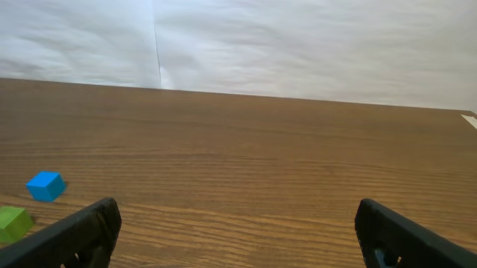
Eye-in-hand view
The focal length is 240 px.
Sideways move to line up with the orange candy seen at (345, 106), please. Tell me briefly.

The camera can't see the orange candy from here.

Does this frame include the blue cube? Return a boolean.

true

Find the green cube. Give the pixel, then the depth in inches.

(13, 222), 10.0 in

